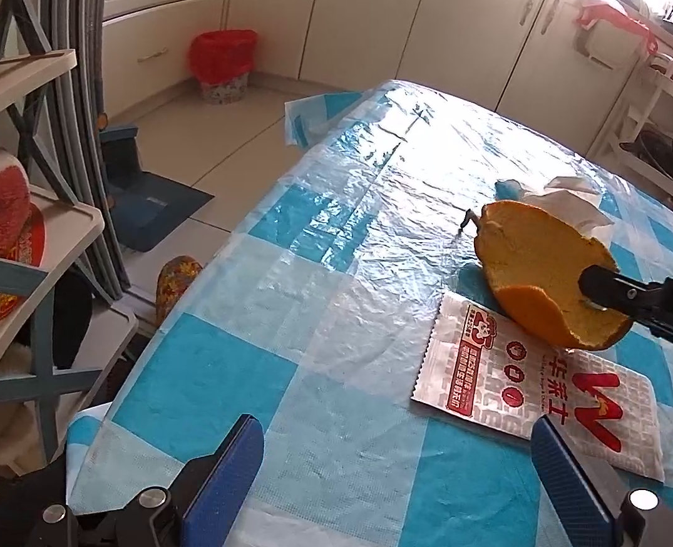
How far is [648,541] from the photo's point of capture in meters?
0.04

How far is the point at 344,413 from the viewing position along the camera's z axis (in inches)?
5.38

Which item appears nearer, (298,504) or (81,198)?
(298,504)

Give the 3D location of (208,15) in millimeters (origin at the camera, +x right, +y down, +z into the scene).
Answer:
(-509, -958, 1144)

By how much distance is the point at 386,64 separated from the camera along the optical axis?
120.7 centimetres

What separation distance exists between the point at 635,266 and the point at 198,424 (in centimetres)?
33.8

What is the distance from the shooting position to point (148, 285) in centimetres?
69.1

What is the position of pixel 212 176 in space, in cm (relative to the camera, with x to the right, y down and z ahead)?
(-33.1, -25.8, 96.5)

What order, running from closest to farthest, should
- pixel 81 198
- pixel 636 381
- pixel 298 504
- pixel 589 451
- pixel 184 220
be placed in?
pixel 298 504
pixel 589 451
pixel 636 381
pixel 81 198
pixel 184 220

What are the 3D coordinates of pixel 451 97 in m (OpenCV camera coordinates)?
(0.129, -0.214, 0.416)

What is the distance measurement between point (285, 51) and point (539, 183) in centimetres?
128.8

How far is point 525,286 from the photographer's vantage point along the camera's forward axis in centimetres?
17.1

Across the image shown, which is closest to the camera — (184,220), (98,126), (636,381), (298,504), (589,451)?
(298,504)

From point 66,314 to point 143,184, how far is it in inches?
23.37

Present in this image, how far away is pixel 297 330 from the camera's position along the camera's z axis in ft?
0.53

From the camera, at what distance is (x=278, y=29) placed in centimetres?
122.8

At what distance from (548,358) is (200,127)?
122.9 cm

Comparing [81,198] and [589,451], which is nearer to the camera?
[589,451]

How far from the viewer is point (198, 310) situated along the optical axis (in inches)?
6.23

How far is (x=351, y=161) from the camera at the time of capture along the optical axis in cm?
26.5

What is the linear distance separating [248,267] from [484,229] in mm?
129

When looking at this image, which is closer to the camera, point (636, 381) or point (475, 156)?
point (636, 381)

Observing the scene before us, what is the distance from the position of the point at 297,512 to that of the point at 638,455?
0.17 meters
